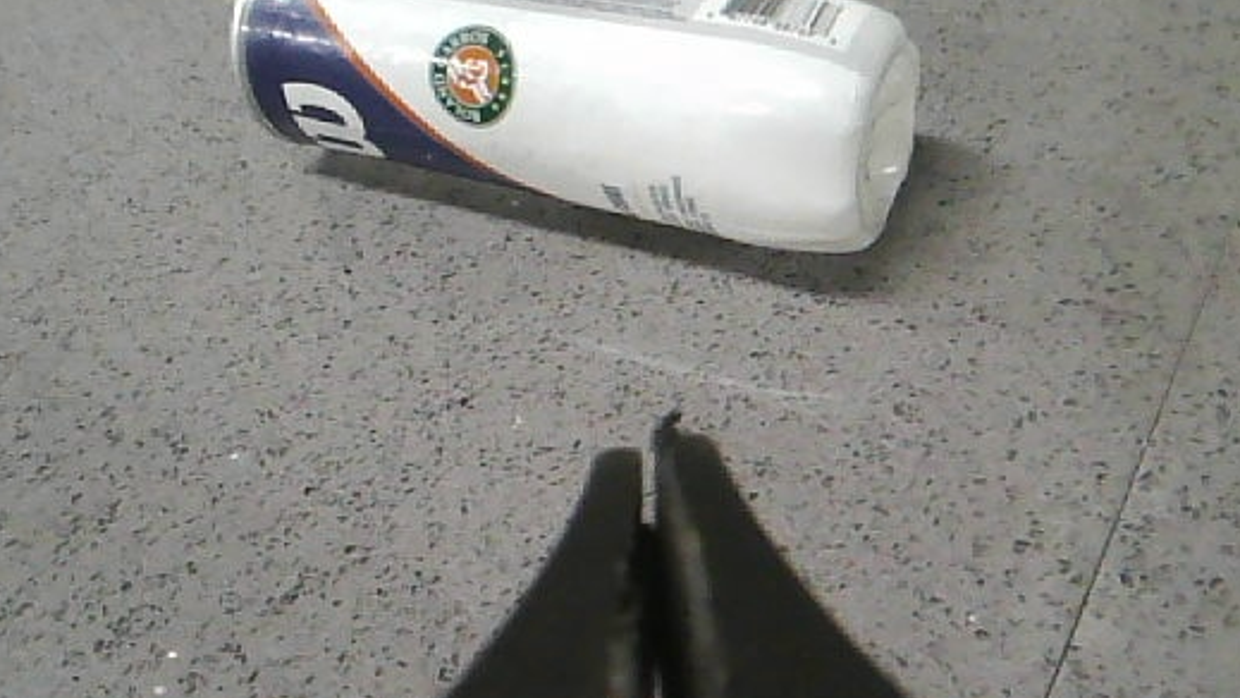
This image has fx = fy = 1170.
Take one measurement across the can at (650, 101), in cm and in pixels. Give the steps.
Actual span ≈ 21.1 cm
Endpoints: (236, 52), (914, 133)
Span in the image = √((914 - 236)² + (133 - 52)²) = 683 px
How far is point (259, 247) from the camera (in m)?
0.387
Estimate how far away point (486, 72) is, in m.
0.335
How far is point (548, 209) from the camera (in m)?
0.381
